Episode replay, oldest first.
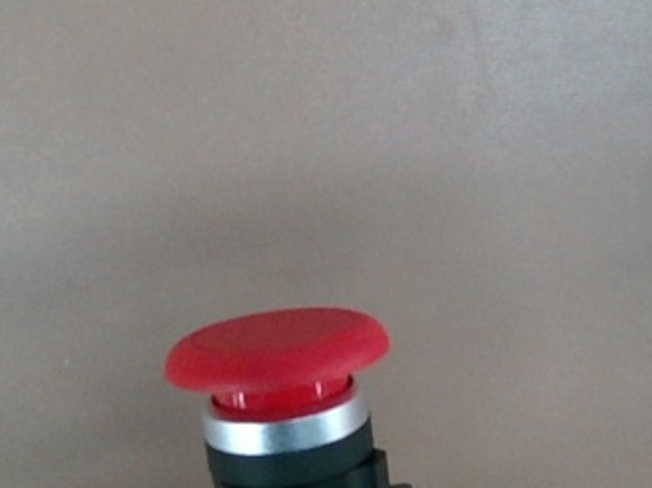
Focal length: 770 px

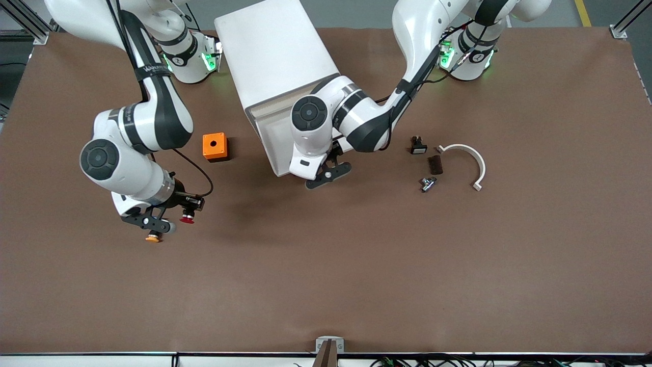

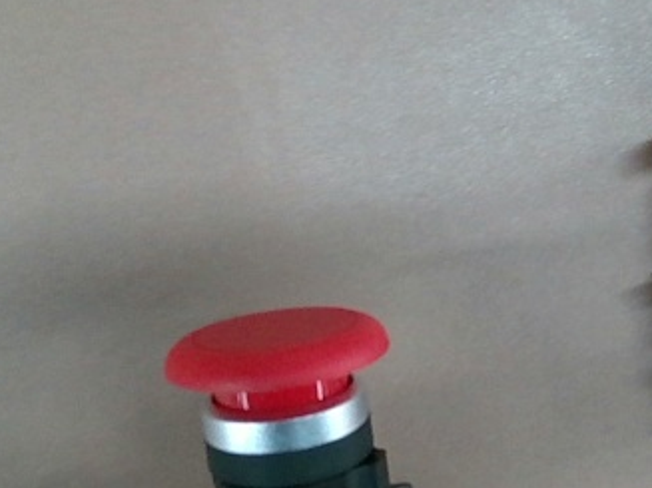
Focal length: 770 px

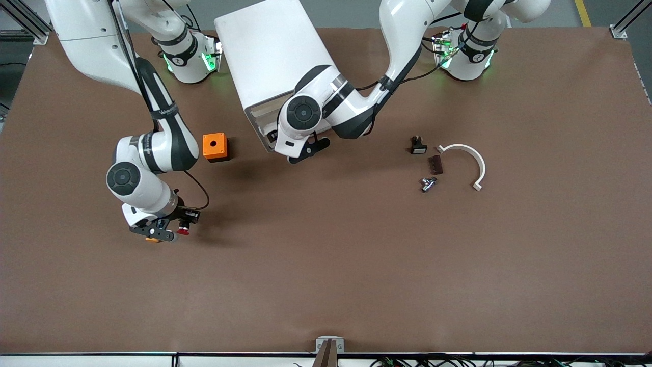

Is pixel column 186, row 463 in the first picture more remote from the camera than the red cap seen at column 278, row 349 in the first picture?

yes

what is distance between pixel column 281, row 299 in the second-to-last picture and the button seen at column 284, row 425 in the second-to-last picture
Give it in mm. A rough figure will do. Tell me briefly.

That's roughly 78 millimeters.

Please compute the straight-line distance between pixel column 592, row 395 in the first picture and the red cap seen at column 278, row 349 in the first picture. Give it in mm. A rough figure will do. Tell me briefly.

The distance is about 232 millimeters.

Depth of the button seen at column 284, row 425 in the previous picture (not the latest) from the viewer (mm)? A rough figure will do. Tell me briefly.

Maybe 127 millimeters.

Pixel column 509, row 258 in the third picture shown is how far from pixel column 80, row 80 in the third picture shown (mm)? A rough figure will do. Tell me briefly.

119 millimeters or so.

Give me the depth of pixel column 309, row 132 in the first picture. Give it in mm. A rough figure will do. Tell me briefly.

Roughly 315 millimeters.

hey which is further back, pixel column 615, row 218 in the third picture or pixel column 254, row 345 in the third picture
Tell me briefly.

It would be pixel column 615, row 218 in the third picture.

